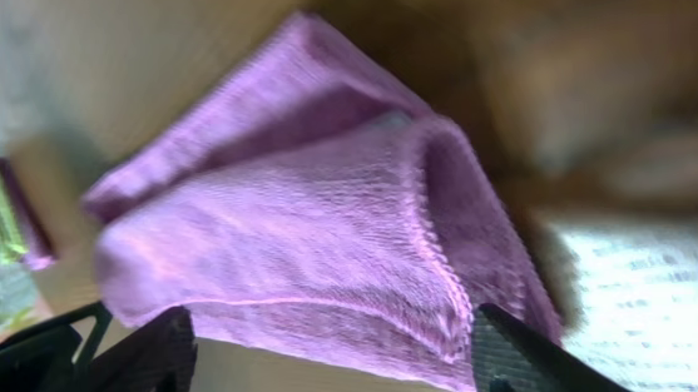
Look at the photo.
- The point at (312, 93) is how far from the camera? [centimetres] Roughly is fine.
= 13
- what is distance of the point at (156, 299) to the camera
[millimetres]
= 255
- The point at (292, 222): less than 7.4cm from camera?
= no
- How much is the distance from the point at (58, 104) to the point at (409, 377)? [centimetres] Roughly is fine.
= 31
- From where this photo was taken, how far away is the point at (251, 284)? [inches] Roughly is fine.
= 7
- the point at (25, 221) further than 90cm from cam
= no
